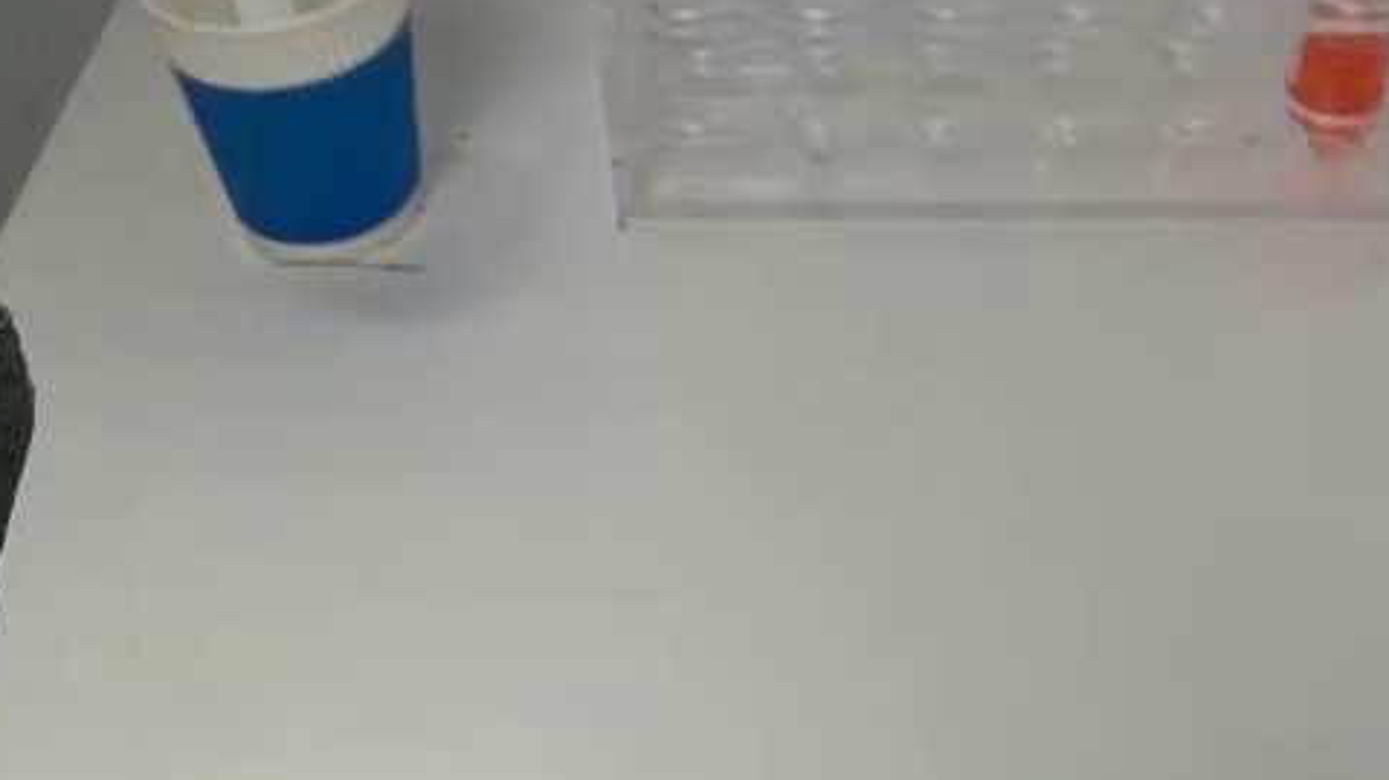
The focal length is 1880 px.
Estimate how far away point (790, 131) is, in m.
0.570
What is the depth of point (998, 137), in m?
0.561
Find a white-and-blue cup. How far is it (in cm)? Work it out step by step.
Location: (291, 82)
Endpoints: (177, 78), (412, 64)
Span in the image = √((412 - 177)² + (78 - 64)²) = 235 px
Real span ≈ 6.6 cm
Distance from the camera = focal length × real span / span in the image = 1880 × 6.6 / 235 = 52.8 cm
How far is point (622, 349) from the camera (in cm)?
54.1
